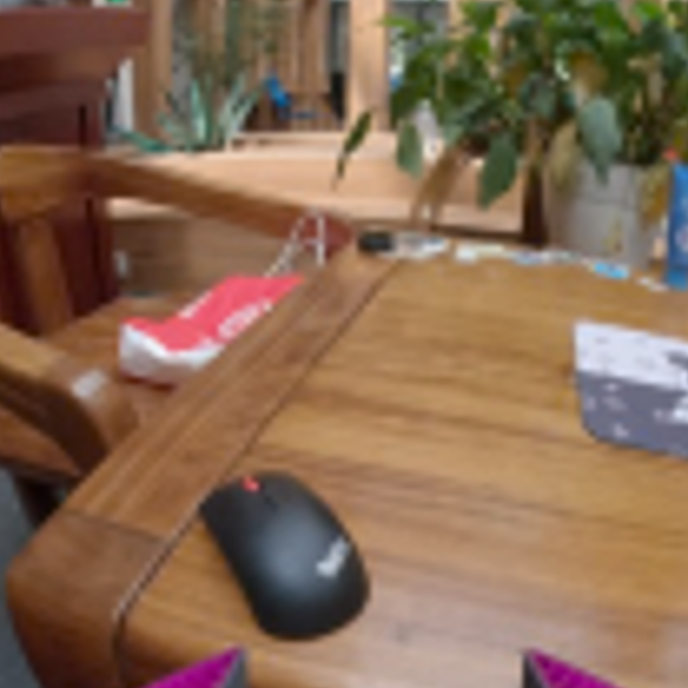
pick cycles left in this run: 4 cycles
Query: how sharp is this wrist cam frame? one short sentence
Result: The image is soft and low-resolution, with fine details blurred.
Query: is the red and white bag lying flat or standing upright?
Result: lying flat
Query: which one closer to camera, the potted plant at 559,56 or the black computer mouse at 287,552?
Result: The black computer mouse.
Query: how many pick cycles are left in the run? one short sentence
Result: There are 4 pick cycles left in this run.
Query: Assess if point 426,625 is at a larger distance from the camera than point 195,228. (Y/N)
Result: N.
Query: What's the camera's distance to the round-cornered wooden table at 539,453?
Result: 33.9 cm.
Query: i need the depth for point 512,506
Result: 29.5 cm.
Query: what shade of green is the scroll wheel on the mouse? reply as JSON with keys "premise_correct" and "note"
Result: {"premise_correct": false, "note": "The scroll wheel is red, not green."}
